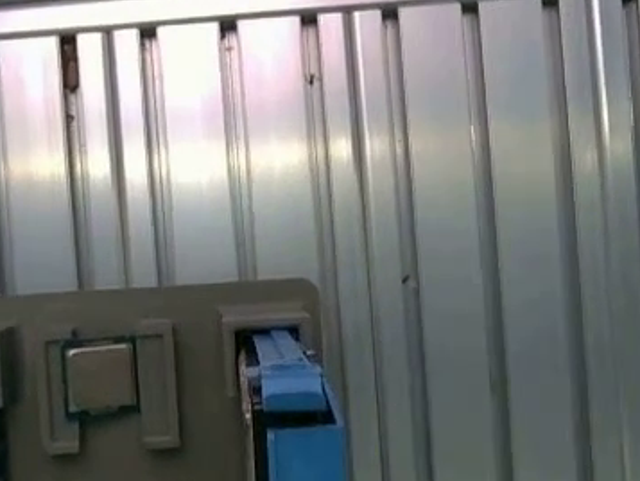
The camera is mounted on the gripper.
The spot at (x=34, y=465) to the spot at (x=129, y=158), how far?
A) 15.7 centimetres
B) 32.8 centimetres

A)

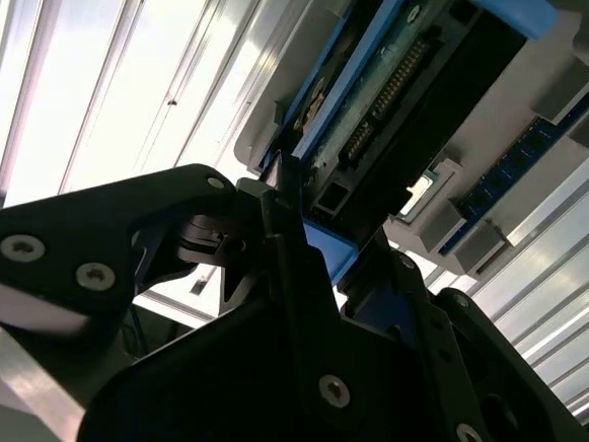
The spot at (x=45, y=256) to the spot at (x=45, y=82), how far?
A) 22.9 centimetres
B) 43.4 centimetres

A)

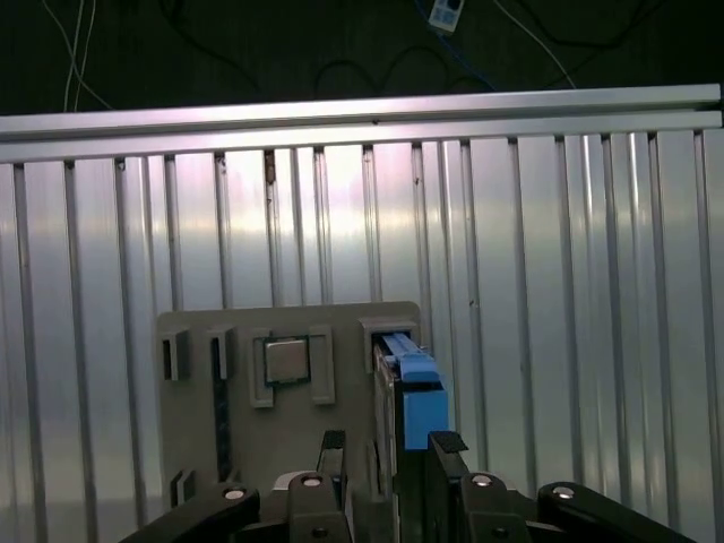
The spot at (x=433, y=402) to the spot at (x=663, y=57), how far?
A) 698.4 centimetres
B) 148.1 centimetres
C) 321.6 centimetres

B)

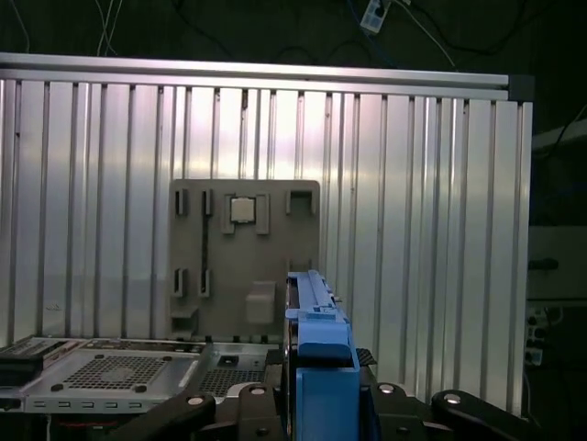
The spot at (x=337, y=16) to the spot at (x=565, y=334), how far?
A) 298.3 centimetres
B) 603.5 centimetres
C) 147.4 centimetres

C)

